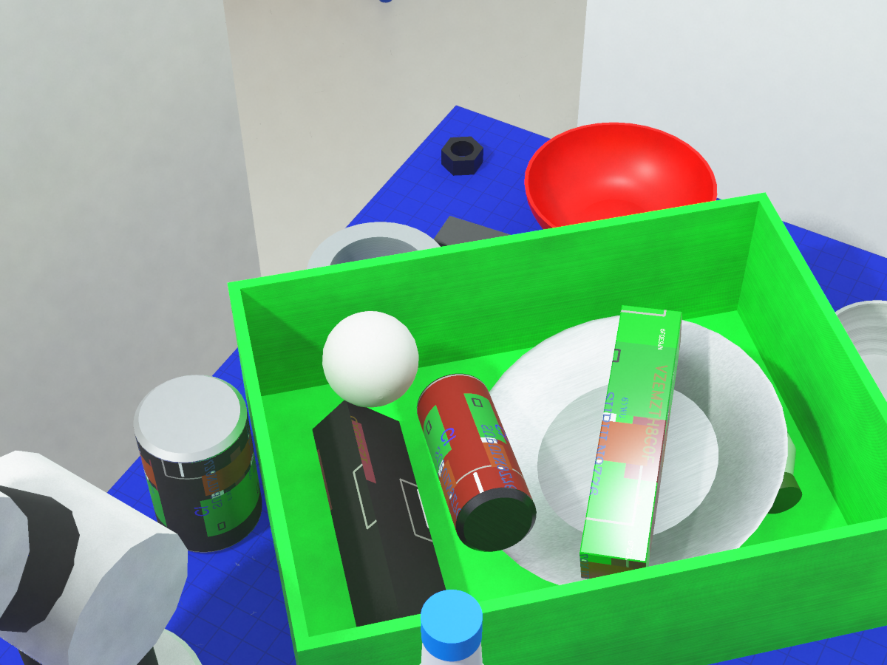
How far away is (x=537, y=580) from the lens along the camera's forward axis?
0.986 metres

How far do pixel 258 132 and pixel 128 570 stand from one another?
1986 millimetres

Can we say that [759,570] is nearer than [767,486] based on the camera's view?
Yes

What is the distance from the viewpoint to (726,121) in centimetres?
158.9

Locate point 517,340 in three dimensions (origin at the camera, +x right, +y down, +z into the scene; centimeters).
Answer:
(5.7, 0.7, 112.0)

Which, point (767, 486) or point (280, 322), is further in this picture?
point (280, 322)

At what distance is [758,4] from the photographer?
57.91 inches

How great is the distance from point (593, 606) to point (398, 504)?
0.173 m

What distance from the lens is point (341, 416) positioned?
1011mm

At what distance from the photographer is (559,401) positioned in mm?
1055

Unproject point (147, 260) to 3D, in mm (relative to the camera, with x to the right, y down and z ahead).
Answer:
(-301, -73, 1479)

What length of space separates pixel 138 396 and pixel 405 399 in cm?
55.5

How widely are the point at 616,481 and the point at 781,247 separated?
0.230m

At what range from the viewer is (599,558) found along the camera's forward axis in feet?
3.005

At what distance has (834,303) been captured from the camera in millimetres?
1165

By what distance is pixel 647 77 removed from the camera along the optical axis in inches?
63.20

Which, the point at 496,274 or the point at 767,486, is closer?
the point at 767,486
